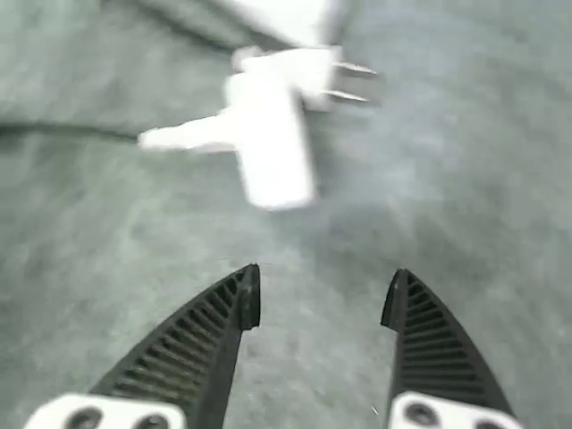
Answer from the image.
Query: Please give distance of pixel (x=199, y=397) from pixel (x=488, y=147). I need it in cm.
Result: 14.9
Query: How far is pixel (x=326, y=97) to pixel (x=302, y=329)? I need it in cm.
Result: 9.6
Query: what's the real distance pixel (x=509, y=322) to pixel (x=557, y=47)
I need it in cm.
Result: 11.8
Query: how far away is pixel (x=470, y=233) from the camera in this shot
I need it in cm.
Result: 16.8
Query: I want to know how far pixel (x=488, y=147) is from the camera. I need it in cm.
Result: 17.0
